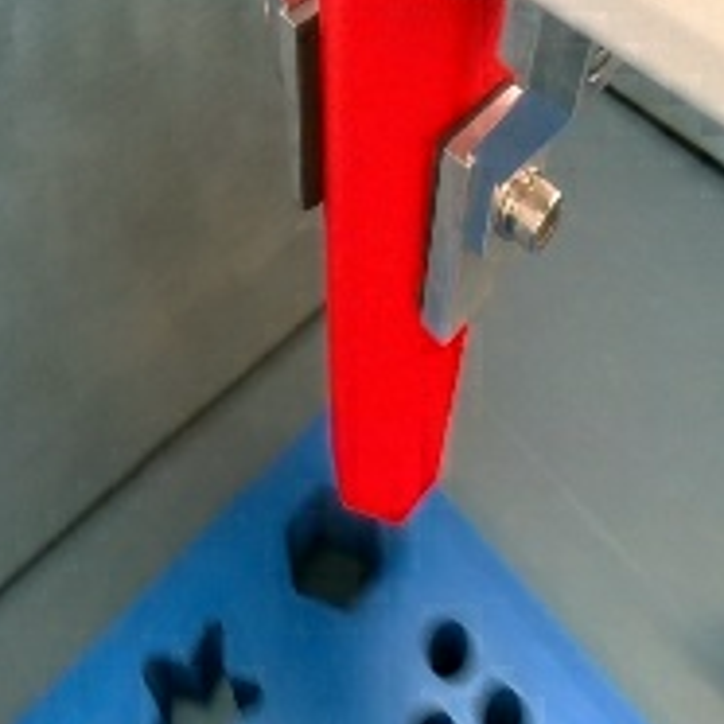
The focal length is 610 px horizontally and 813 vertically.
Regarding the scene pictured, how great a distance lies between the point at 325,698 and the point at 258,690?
2.5cm

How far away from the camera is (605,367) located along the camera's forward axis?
36.4 centimetres

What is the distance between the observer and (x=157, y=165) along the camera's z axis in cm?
31.2

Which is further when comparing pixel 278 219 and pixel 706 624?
pixel 278 219

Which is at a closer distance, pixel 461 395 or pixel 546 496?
pixel 546 496

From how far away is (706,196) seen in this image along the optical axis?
0.439 metres

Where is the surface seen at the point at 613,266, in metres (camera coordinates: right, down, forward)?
(0.164, -0.047, 0.402)

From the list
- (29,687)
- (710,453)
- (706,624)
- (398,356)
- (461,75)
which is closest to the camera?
(461,75)

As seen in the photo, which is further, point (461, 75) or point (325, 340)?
point (325, 340)

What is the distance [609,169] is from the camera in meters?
0.449

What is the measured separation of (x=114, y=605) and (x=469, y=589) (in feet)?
0.545

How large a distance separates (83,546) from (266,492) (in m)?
0.107

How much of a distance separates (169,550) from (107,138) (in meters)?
0.157

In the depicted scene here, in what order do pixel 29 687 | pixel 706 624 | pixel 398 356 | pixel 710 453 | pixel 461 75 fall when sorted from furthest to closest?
pixel 710 453, pixel 706 624, pixel 29 687, pixel 398 356, pixel 461 75

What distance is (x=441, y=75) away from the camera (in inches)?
4.32

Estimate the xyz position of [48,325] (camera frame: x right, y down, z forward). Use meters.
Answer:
(-0.151, -0.013, 0.288)

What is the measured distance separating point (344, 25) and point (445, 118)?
2.3cm

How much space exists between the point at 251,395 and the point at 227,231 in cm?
7.0

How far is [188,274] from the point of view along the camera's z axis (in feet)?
1.065

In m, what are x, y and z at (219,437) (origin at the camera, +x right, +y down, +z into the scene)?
(-0.077, 0.031, 0.330)

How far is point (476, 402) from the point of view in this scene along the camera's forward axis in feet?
1.141

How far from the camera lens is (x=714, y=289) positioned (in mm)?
397

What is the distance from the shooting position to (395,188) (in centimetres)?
12.7
